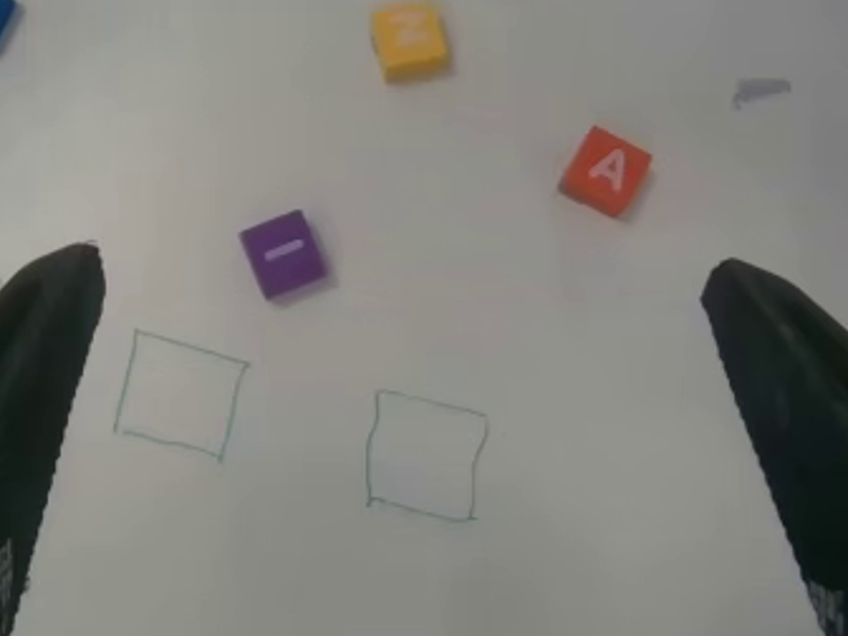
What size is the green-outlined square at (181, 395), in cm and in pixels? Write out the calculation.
True span ≈ 5.2 cm
Opposite edges: (124, 380), (236, 410)
Apparent span = √((236 - 124)² + (410 - 380)²) = 116 px
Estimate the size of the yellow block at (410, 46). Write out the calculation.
True span ≈ 3.3 cm
Opposite edges: (400, 4), (418, 75)
Apparent span = √((418 - 400)² + (75 - 4)²) = 73 px
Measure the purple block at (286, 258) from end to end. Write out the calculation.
True span ≈ 3.1 cm
Opposite edges: (270, 220), (297, 285)
Apparent span = √((297 - 270)² + (285 - 220)²) = 70 px
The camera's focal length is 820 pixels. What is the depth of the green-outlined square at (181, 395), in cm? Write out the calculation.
Distance from the camera = focal length · true span / apparent span = 820 · 5.2 / 116 = 36.8 cm
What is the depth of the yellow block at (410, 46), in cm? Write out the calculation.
Distance from the camera = focal length · true span / apparent span = 820 · 3.3 / 73 = 37.1 cm
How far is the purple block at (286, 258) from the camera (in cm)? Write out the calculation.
Distance from the camera = focal length · true span / apparent span = 820 · 3.1 / 70 = 36.3 cm
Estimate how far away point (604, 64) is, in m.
0.389
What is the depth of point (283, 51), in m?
0.390
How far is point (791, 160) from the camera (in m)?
0.380
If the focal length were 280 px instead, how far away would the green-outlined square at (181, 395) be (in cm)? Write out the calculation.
Distance from the camera = focal length · true span / apparent span = 280 · 5.2 / 116 = 12.6 cm
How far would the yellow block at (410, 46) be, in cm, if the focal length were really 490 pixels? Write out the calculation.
Distance from the camera = focal length · true span / apparent span = 490 · 3.3 / 73 = 22.2 cm
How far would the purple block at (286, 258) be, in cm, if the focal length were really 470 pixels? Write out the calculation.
Distance from the camera = focal length · true span / apparent span = 470 · 3.1 / 70 = 20.8 cm
